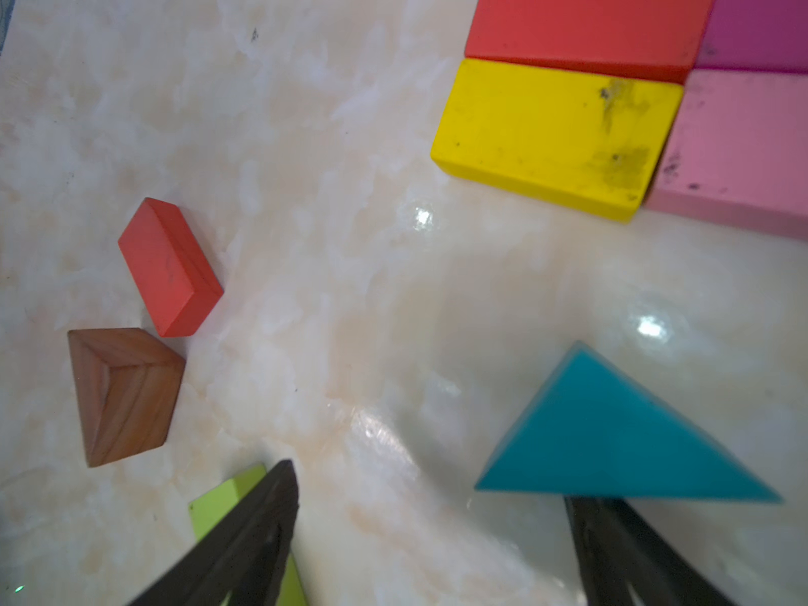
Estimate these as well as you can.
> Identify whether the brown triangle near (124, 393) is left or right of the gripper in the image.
left
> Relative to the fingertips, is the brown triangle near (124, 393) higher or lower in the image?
higher
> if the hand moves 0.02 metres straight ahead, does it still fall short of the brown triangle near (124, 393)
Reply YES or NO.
YES
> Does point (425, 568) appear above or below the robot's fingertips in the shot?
below
